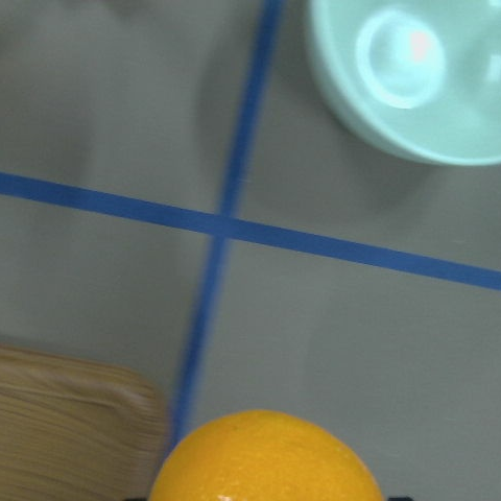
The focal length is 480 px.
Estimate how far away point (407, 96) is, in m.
0.245
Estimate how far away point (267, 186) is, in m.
0.245
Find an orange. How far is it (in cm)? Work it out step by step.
Pixel: (249, 454)
Edge pixels: (170, 455), (356, 455)
Span in the image = 356 - 170 = 186 px
Physical span ≈ 5.6 cm
Distance = focal length × physical span / span in the image = 480 × 5.6 / 186 = 14.5 cm
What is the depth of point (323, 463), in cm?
13.3
